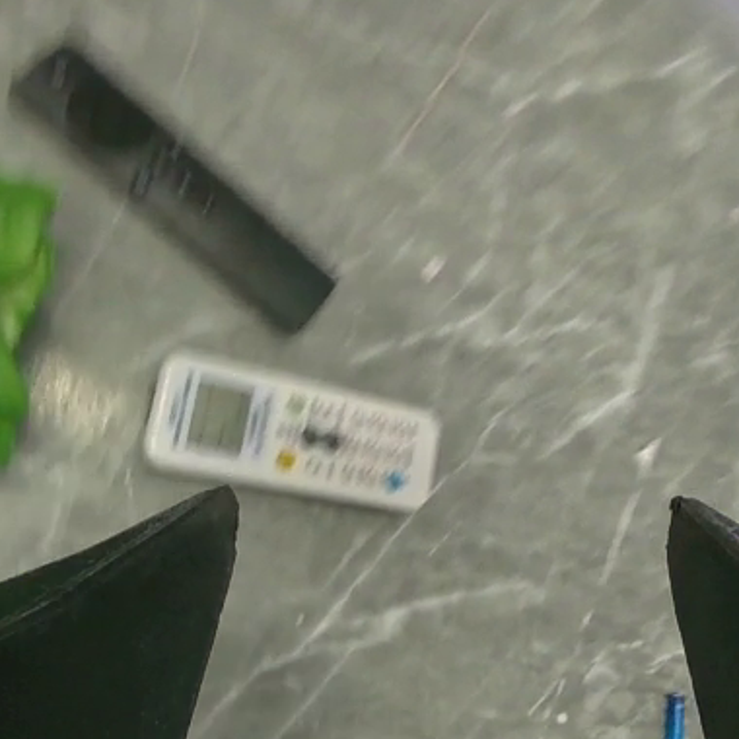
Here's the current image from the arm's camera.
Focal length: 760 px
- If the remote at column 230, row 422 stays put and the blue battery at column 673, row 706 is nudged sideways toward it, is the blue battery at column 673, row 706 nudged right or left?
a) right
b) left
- b
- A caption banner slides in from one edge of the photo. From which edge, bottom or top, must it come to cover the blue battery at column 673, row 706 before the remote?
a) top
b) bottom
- b
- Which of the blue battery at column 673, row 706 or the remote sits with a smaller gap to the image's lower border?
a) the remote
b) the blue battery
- b
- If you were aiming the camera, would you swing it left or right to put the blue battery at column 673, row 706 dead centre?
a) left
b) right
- b
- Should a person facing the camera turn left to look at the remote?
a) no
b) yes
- a
